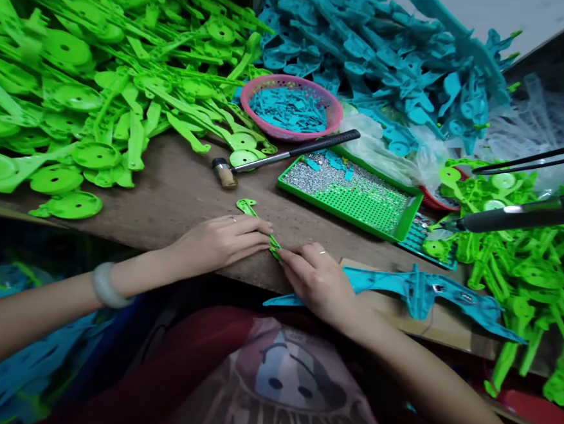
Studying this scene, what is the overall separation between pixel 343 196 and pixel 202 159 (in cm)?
24.7

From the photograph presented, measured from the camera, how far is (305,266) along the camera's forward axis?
0.24m

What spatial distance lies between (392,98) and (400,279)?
1.509 feet

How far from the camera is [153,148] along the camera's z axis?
33.5 cm

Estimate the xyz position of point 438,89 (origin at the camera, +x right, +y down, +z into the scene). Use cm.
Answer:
(35.2, -36.5, 42.1)

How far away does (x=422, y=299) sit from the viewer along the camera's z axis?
0.32m

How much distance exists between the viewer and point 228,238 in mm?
244

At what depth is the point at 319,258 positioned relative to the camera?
9.98 inches

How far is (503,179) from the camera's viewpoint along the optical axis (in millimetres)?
351

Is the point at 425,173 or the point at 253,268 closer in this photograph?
the point at 253,268

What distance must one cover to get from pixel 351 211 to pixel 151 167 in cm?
32.6

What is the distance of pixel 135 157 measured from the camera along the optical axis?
285 mm

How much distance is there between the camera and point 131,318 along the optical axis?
50.8 centimetres

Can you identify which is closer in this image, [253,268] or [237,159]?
[253,268]

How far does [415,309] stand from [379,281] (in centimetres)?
7.6

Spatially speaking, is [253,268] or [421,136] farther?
[421,136]

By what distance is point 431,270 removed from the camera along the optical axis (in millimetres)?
366

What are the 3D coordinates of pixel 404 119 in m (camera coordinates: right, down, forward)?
(0.248, -0.245, 0.385)

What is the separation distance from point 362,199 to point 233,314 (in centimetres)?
32.8

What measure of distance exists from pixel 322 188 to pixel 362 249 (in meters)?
0.15

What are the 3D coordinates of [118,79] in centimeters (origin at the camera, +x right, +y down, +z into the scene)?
(-22.3, -24.1, 29.9)
